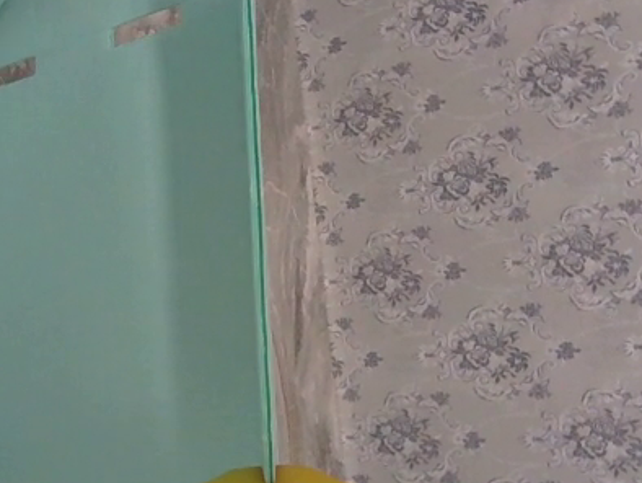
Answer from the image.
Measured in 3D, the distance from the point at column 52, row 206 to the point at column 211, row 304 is 5.1 cm.
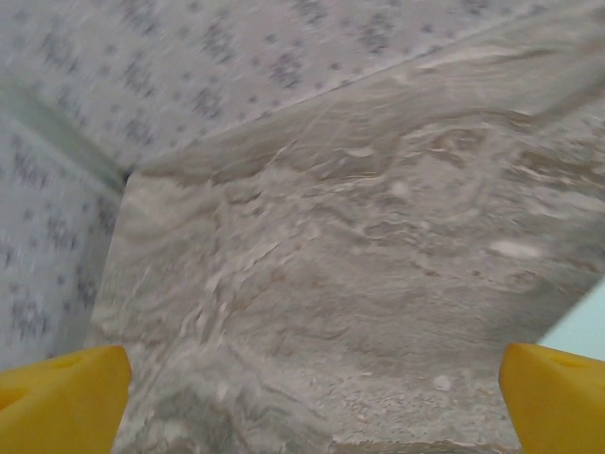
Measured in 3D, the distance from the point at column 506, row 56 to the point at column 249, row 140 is 30.6 cm.
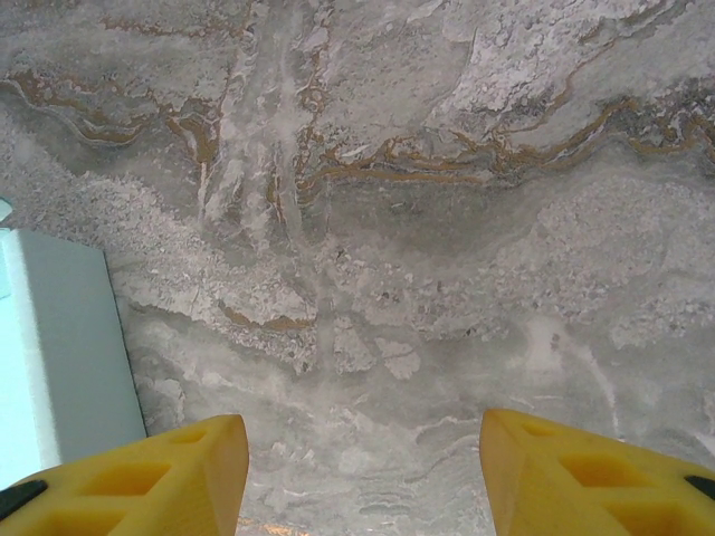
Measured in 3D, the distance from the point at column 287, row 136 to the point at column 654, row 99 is 12.5 cm.
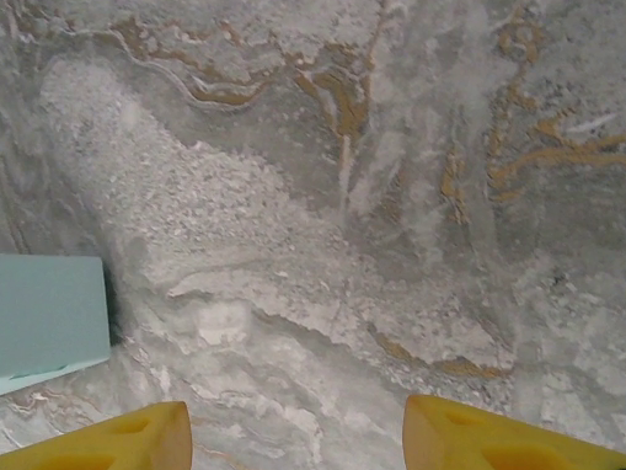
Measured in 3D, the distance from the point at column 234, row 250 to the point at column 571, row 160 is 10.4 cm.
